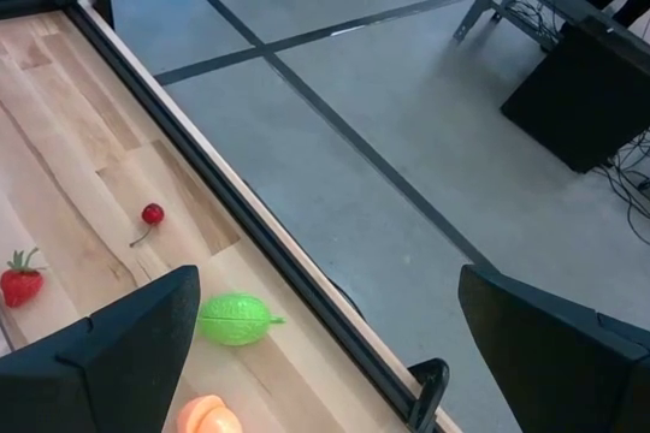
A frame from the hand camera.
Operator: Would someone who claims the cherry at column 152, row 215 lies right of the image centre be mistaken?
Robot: Yes
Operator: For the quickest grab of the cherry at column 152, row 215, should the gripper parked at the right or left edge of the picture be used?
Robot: Left
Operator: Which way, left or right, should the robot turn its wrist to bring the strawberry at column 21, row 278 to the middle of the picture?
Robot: Left
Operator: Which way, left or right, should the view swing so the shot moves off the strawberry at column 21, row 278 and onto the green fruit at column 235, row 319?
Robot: Right
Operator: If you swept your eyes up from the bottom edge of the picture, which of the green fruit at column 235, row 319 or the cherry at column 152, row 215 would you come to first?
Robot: The green fruit
